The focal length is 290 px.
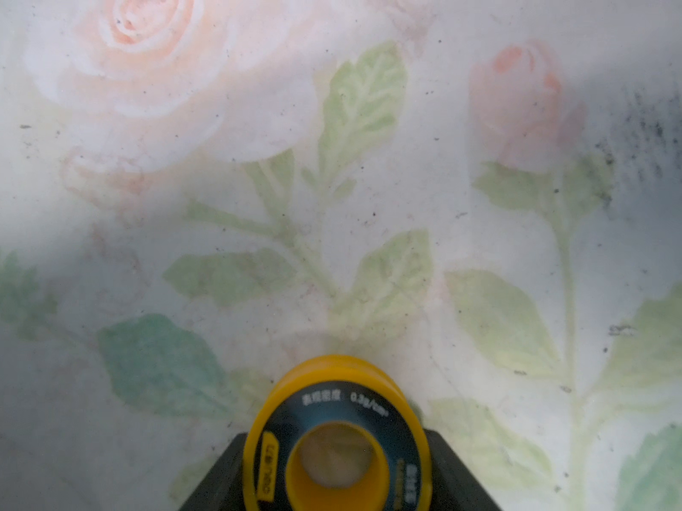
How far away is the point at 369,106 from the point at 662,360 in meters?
0.134

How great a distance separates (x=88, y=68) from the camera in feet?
0.355

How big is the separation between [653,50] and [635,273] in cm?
8.1

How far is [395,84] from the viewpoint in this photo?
0.365ft

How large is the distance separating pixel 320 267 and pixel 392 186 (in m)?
0.038

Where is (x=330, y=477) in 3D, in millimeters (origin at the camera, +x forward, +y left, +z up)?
(90, 3, -68)

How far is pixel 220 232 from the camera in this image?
0.102m

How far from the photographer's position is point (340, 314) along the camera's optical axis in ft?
0.326

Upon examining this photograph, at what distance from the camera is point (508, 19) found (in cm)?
11.6

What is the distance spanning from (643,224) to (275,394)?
140 mm

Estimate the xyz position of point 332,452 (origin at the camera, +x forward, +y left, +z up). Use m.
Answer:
(0.092, 0.003, -0.061)

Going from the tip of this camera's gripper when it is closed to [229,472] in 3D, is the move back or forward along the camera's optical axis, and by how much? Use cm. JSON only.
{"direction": "back", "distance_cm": 2.1}

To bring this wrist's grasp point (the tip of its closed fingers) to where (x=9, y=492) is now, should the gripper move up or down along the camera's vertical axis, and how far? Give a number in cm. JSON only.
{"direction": "down", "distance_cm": 1.8}

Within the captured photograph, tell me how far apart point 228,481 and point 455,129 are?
126mm

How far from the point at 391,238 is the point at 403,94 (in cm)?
5.1

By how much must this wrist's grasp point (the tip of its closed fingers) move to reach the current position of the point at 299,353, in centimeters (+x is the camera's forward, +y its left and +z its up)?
(0.5, 1.3, 2.4)

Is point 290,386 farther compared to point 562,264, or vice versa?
point 562,264

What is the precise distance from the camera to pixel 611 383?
0.324ft

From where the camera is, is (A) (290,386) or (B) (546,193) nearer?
(A) (290,386)

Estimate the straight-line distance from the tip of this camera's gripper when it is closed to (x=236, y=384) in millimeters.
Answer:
37

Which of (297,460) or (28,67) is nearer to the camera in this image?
(297,460)

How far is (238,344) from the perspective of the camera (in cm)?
9.7

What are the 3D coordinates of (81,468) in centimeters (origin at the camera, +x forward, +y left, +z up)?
(8.9, 8.7, -6.6)

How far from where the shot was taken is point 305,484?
8.5cm

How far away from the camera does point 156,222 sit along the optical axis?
0.102 metres
